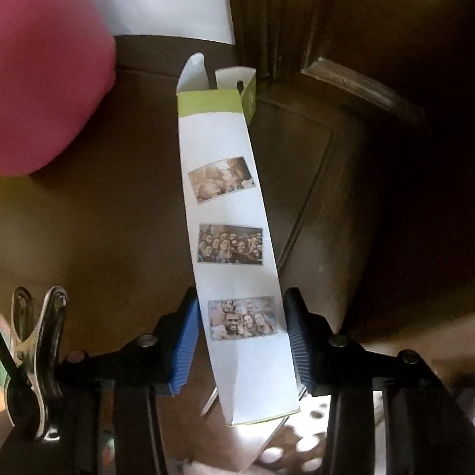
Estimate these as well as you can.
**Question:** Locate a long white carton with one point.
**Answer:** 232,242

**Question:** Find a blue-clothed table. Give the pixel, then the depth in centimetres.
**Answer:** Not in the image.

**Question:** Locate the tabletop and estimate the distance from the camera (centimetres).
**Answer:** 104,222, 17.7 cm

